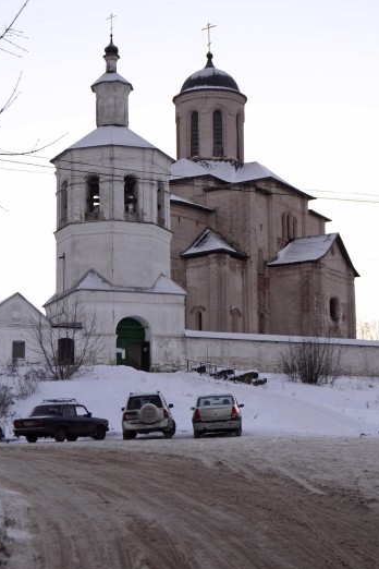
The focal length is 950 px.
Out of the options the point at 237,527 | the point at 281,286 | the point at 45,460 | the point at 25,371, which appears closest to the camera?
the point at 237,527

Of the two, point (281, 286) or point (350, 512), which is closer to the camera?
point (350, 512)

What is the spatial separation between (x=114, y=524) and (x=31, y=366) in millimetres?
29230

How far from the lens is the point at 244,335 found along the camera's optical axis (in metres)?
42.7

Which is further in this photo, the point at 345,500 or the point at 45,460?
the point at 45,460

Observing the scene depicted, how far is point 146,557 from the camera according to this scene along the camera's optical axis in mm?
7649

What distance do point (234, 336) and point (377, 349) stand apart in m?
7.57

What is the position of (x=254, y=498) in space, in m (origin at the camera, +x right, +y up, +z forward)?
(0.73, -2.41, 10.81)

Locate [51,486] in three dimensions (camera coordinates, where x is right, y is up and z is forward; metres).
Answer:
(-1.74, -2.55, 12.09)

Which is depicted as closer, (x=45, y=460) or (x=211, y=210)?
(x=45, y=460)

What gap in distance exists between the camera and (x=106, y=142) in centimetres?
4052

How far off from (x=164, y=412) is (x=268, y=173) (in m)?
31.6

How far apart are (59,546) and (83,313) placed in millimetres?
31197

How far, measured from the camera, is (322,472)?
13.0 m

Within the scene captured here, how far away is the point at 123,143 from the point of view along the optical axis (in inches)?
1597

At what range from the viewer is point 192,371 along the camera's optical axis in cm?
3953

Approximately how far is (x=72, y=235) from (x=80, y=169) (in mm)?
2956

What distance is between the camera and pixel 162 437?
25.8 metres

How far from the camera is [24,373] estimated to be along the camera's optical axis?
3655 centimetres

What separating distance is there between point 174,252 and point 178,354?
10949 mm

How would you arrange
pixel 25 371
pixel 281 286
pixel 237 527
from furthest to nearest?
1. pixel 281 286
2. pixel 25 371
3. pixel 237 527

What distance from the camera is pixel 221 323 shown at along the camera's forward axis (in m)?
47.8

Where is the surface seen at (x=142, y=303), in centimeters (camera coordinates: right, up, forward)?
(-199, -80, 3996)
